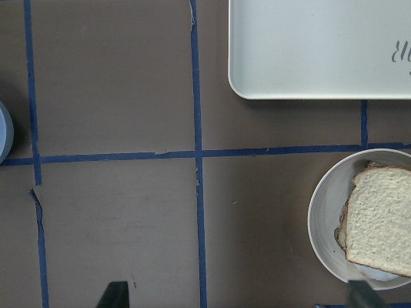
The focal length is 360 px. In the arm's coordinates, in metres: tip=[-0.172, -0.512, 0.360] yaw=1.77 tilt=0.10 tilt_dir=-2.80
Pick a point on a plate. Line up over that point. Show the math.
Plate: pixel (324, 208)
Spot straight below the gripper: (221, 197)
Offset right in the picture ~ 0.148 m
Offset up in the picture ~ -0.018 m
Picture right, in the arm's axes = (cos(yaw), sin(yaw)) = (cos(1.77), sin(1.77)) = (-0.198, 0.980)
Picture up, in the arm's axes = (-sin(yaw), cos(yaw)) = (-0.980, -0.198)
Move = offset right * picture right + offset up * picture up = 0.148 * (-0.198, 0.980) + (-0.018) * (-0.980, -0.198) = (-0.012, 0.149) m
New position = tip + move = (-0.172, -0.512) + (-0.012, 0.149) = (-0.184, -0.363) m
Length of the move = sqrt((-0.012)**2 + 0.149**2) = 0.149 m
Lined up before moving (within 0.02 m)? 0.149 >= 0.02, so no
